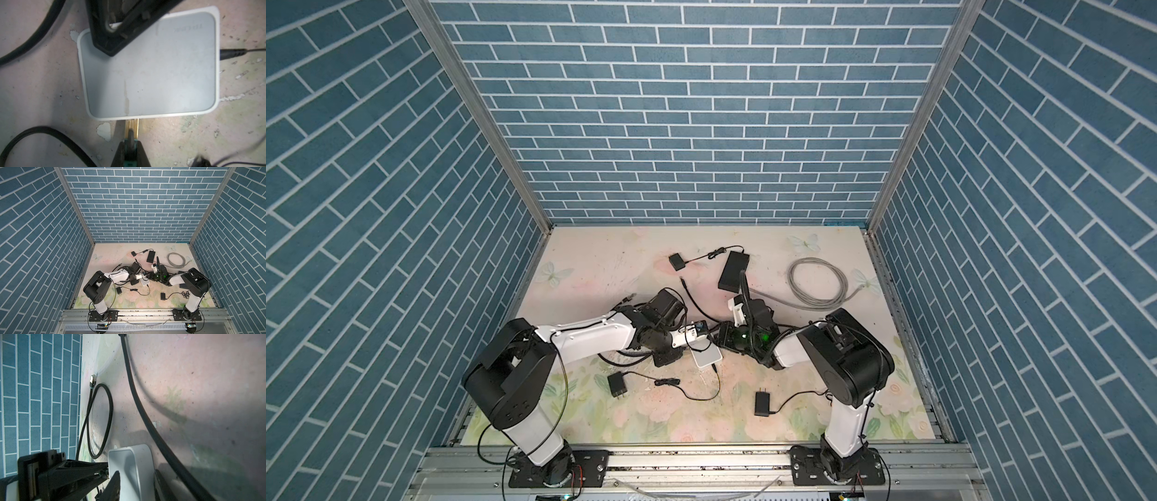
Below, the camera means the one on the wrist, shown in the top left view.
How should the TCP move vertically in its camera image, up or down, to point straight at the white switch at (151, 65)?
Up
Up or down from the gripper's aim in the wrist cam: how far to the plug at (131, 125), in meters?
Up 0.020m
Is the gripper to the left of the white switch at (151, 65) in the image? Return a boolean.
True
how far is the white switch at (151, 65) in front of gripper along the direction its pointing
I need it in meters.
0.020m
